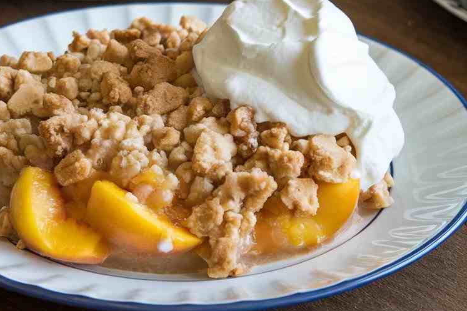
Relative to the camera, the dessert on plate at (189, 138) sits at a depth of 51 centimetres.
The distance from the dessert on plate at (189, 138) to the peach slice at (134, 222) is 3 centimetres.
